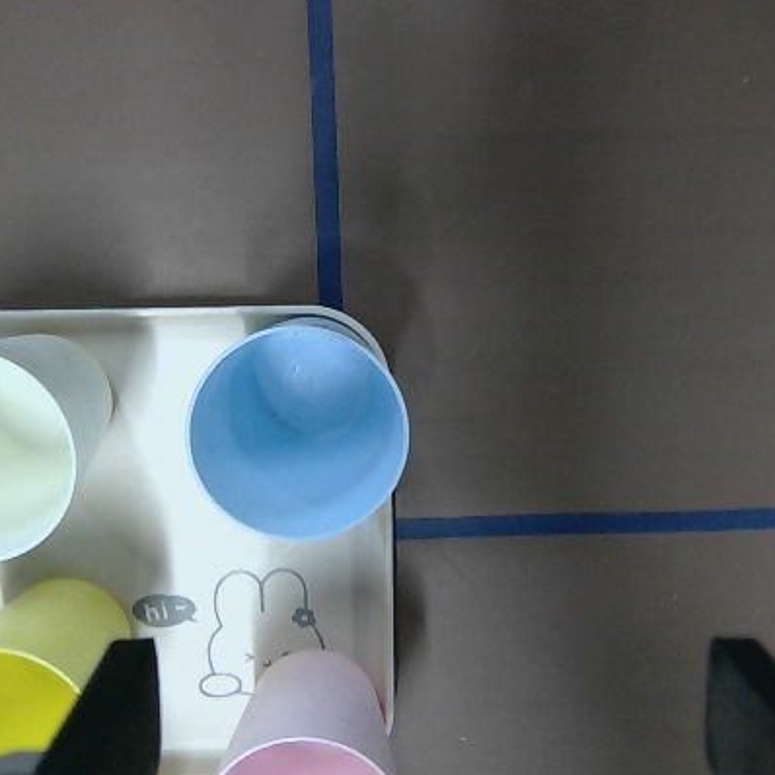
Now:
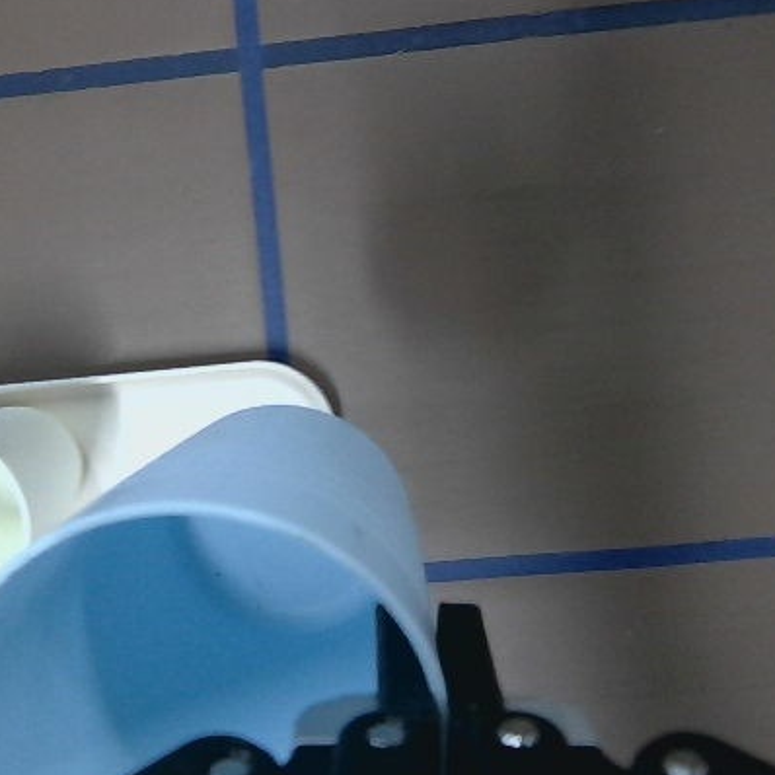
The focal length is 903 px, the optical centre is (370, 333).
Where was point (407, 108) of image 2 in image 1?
[485, 35]
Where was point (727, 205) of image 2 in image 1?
out of view
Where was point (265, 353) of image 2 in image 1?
[317, 295]
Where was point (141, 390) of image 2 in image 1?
[180, 327]
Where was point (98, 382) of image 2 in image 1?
[134, 315]
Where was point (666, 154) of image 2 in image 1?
[752, 104]
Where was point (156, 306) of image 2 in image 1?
[200, 233]
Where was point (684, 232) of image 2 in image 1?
[762, 187]
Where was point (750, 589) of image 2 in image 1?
out of view
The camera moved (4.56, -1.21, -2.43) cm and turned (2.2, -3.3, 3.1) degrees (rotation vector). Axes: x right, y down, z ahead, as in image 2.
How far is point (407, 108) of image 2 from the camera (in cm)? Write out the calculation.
In image 1: (485, 35)
Lens distortion: small
Without the rotation = (485, 35) rotated by (-2.2, 3.3, -3.1) degrees = (521, 64)
Parallax in x = 521 − 407 = 114 px
Pixels from centre = 521 − 370 = 151 px
Depth = (focal length × move right − pixels from centre × move ahead) ÷ parallax = (903 × 4.56 − 151 × (-2.43)) ÷ 114 = (4117.68 − (-366.93)) ÷ 114 = 4484.61 ÷ 114 = 39.3 cm
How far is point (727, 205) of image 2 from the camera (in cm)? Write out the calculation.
In image 1: out of view, so can't triangulate
Depth ≈ 39.2 cm
